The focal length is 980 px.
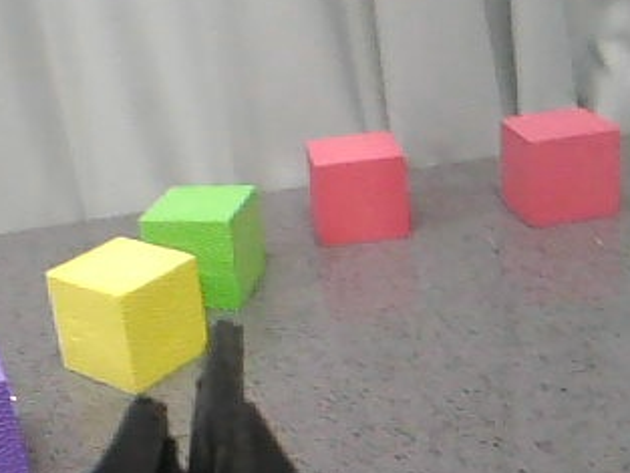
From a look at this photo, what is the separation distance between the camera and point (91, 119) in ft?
2.53

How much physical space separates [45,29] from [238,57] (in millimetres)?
151

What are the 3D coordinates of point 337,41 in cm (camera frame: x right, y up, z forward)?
(1.7, 15.4, 79.0)

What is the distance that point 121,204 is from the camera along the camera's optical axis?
799 millimetres

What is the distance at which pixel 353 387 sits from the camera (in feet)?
1.70

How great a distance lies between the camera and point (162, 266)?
0.54m

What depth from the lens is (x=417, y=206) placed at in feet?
2.46

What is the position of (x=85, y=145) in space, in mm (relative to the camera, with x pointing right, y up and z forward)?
(-183, 73, 777)

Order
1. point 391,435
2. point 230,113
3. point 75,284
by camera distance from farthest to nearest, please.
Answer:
point 230,113 > point 75,284 > point 391,435

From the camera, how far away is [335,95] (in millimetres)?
803

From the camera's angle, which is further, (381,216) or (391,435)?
(381,216)

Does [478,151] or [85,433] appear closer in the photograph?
[85,433]

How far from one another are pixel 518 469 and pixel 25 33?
1.639 feet

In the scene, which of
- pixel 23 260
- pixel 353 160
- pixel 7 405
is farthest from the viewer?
pixel 23 260

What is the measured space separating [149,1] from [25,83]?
0.12 meters

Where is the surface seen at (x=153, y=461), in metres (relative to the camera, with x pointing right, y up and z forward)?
(-0.017, -0.023, 0.101)

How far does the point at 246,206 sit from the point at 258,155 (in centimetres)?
18.5

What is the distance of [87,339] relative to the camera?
536 mm

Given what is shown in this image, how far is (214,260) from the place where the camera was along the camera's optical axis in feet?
1.98

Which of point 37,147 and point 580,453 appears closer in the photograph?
point 580,453

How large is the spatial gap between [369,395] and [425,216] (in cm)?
24.8

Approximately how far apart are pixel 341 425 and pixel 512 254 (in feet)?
0.72

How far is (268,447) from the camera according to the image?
10.2 cm
